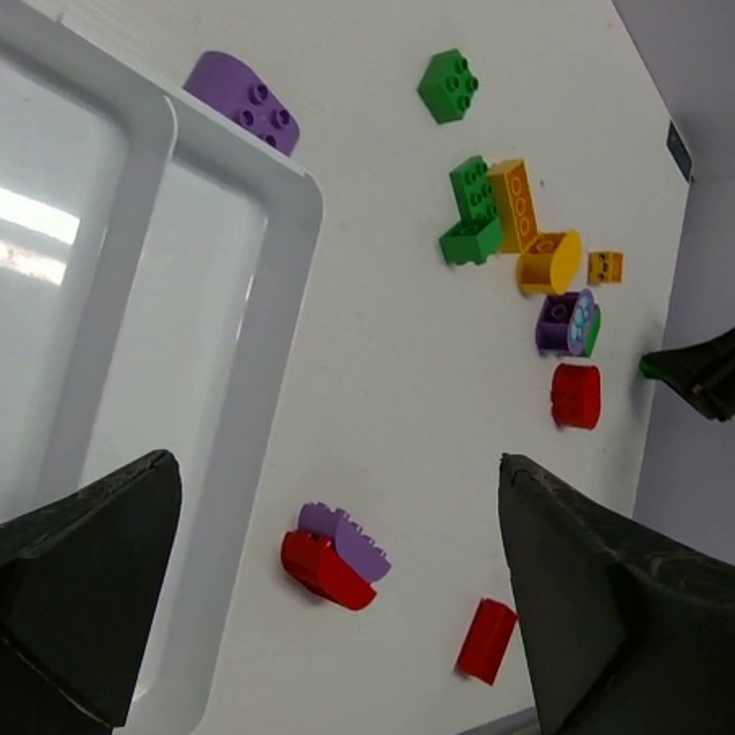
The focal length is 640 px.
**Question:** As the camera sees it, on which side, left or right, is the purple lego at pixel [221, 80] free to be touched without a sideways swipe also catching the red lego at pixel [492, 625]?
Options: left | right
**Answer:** left

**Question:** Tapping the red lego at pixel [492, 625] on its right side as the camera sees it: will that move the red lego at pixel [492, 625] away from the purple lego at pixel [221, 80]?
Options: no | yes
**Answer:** no

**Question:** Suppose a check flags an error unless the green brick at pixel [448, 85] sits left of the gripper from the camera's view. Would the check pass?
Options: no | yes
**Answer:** no

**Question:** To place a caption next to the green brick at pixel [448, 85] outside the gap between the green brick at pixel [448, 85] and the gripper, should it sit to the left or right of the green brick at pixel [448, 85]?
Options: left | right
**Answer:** right

